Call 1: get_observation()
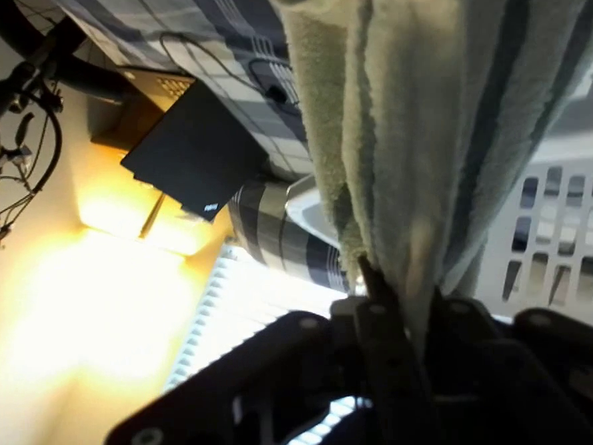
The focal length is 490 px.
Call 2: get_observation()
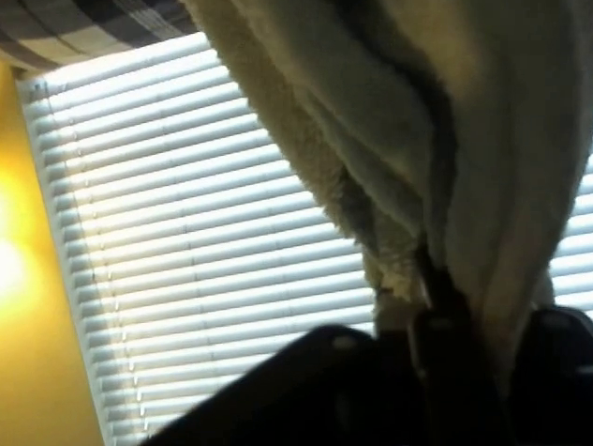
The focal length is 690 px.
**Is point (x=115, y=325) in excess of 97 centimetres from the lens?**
yes

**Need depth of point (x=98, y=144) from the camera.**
170 centimetres

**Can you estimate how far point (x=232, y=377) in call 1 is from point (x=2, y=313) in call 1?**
191 centimetres

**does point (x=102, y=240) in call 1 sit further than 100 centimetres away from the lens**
yes

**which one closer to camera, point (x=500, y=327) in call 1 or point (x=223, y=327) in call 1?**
point (x=500, y=327) in call 1

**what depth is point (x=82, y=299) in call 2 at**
178 centimetres

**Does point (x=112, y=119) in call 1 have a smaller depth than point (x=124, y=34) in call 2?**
no

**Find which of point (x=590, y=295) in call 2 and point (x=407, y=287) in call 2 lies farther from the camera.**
point (x=590, y=295) in call 2

